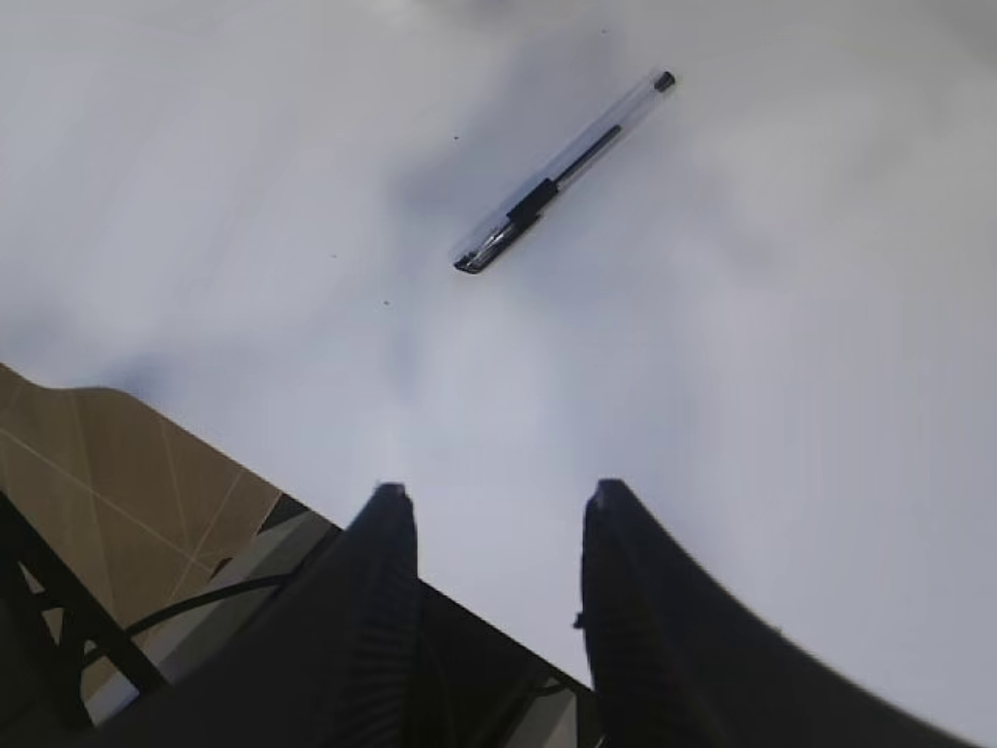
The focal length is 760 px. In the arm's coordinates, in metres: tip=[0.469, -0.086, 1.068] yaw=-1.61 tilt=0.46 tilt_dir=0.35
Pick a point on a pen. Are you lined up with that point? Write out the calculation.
Pen: at (594, 144)
Going straight down, the gripper lands at: (581, 391)
Error right in the image: about 0.007 m
Error up in the image: about 0.131 m
Image right, in the arm's axes = (cos(yaw), sin(yaw)) = (cos(-1.61), sin(-1.61)) = (-0.039, -0.999)
Image up, in the arm's axes = (-sin(yaw), cos(yaw)) = (0.999, -0.039)
Move = error right * image right + error up * image up = 0.007 * (-0.039, -0.999) + 0.131 * (0.999, -0.039) = (0.131, -0.012) m
Target = tip + move = (0.469, -0.086) + (0.131, -0.012) = (0.600, -0.098) m
Length of the move = sqrt(0.131^2 + (-0.012)^2) = 0.132 m
Lined up (within 0.02 m)? 0.132 >= 0.02, so no
